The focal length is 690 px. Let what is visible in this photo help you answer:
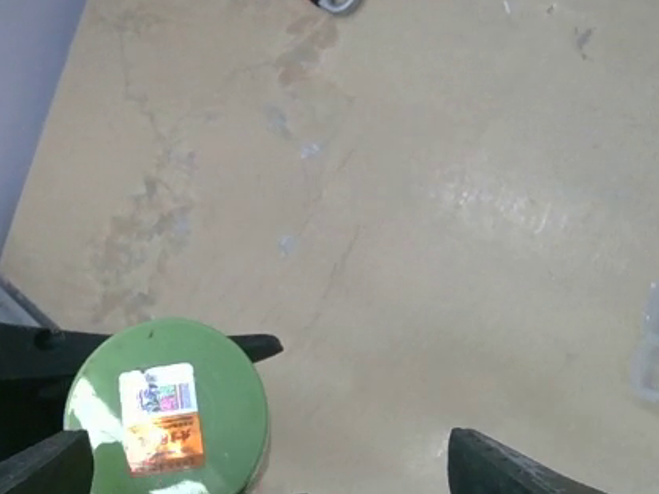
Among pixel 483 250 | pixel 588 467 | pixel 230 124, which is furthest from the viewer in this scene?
pixel 230 124

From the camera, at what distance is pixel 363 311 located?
1.522ft

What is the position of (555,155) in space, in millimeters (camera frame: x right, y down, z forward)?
(129, -52, 407)

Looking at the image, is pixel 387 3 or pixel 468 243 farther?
pixel 387 3

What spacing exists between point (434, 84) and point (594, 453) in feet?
0.787

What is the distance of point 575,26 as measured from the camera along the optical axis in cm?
40.7

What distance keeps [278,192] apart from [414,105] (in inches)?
4.72

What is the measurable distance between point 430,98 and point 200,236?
8.43 inches

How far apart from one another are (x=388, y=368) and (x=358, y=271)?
0.068 metres

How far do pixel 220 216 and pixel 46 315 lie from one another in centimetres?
24.0

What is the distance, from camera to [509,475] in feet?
0.360

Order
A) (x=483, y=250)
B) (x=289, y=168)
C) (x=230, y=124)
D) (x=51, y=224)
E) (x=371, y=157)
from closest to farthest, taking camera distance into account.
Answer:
1. (x=483, y=250)
2. (x=371, y=157)
3. (x=289, y=168)
4. (x=230, y=124)
5. (x=51, y=224)

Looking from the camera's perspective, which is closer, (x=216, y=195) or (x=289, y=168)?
(x=289, y=168)

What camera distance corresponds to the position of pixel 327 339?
0.476 meters

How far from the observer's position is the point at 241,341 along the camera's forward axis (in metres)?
0.242

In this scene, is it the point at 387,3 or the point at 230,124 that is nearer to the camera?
the point at 387,3

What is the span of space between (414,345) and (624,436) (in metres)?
0.129

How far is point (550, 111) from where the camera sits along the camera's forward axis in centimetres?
41.0

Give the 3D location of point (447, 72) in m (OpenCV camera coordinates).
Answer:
(0.074, -0.111, 0.447)

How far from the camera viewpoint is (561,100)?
40.7 centimetres

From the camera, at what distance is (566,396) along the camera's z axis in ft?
1.278

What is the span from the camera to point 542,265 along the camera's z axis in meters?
0.404

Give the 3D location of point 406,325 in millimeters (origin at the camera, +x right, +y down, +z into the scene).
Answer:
(48, 50, 446)
